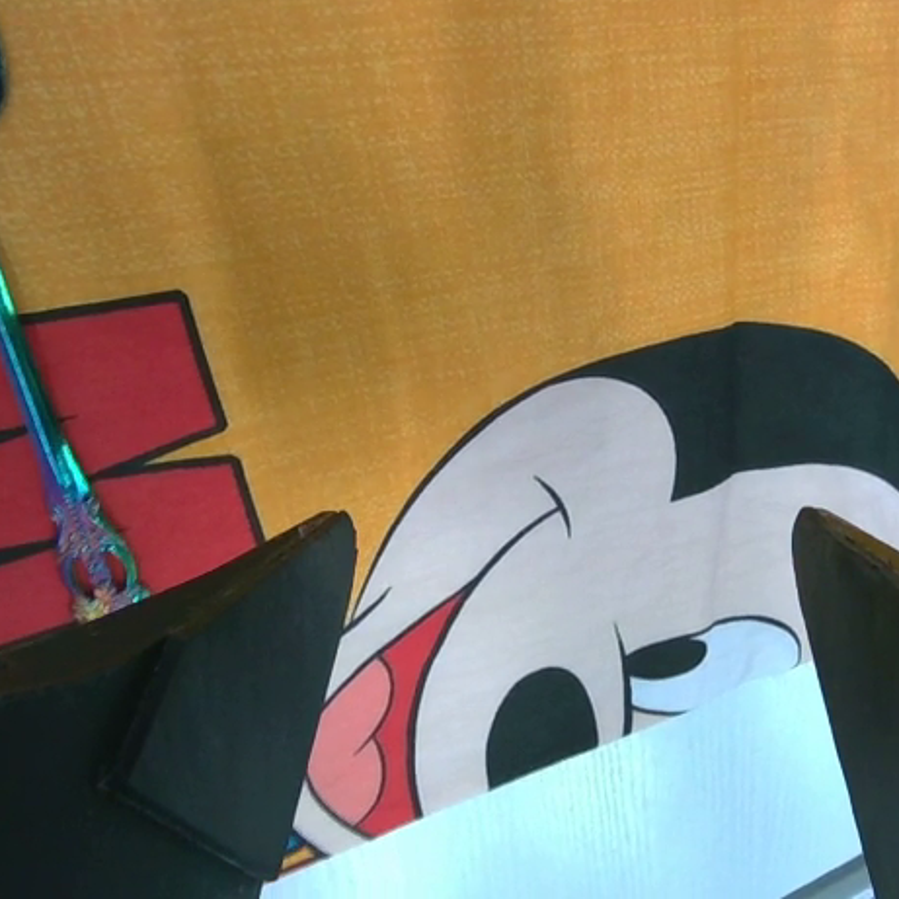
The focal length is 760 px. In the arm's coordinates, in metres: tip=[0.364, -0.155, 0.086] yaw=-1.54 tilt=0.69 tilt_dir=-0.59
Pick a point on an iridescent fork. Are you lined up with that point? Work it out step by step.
Iridescent fork: pixel (20, 353)
Going straight down, the gripper lands at: (468, 435)
Error right in the picture ~ -0.095 m
Error up in the picture ~ 0.033 m
Picture right, in the arm's axes = (cos(yaw), sin(yaw)) = (cos(-1.54), sin(-1.54)) = (0.031, -1.000)
Picture up, in the arm's axes = (-sin(yaw), cos(yaw)) = (1.000, 0.031)
Move = error right * picture right + error up * picture up = -0.095 * (0.031, -1.000) + 0.033 * (1.000, 0.031) = (0.030, 0.096) m
New position = tip + move = (0.364, -0.155) + (0.030, 0.096) = (0.394, -0.059) m
Length of the move = sqrt(0.030**2 + 0.096**2) = 0.101 m
Lined up (within 0.02 m)? 0.101 >= 0.02, so no
